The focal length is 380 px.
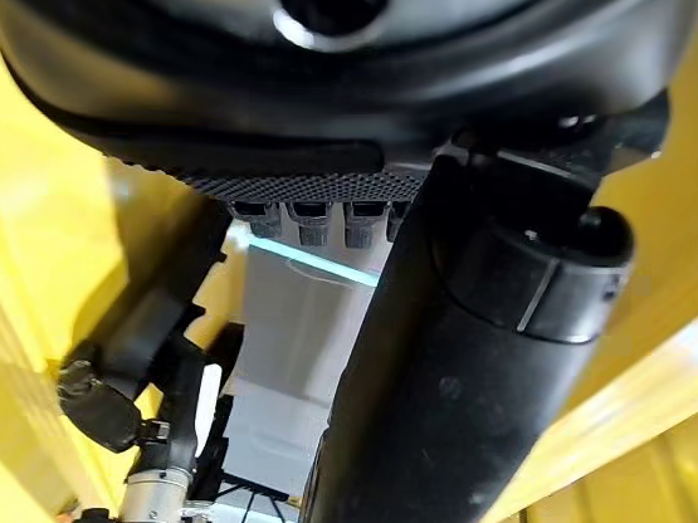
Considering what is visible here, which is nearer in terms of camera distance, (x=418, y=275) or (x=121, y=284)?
(x=418, y=275)

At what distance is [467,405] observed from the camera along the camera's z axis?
0.066 metres

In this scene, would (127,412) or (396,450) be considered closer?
(396,450)

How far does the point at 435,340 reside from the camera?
64 mm

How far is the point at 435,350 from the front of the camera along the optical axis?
6.4cm

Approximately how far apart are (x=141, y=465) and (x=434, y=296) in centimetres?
42.2

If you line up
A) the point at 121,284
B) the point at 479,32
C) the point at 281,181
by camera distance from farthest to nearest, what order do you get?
the point at 121,284
the point at 281,181
the point at 479,32

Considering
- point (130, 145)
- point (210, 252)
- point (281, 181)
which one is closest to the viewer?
point (130, 145)

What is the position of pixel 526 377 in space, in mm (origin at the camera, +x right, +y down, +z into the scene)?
(29, 19, 62)

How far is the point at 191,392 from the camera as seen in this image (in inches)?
16.10

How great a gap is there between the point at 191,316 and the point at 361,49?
1.548ft

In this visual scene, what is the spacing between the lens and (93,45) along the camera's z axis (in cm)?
5.5

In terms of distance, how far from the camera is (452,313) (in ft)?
0.202

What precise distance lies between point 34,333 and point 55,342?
1.22 inches

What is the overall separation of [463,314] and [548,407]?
2.3 centimetres

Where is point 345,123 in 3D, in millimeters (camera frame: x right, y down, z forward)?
(-1, -22, 63)

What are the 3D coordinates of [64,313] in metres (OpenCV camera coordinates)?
(-0.255, 0.047, 0.341)

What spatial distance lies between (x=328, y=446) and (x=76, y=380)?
0.359 m

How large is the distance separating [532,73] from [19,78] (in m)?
0.079

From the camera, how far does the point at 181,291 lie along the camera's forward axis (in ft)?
1.492

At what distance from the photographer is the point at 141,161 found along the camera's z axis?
0.075 metres

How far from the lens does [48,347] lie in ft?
1.098
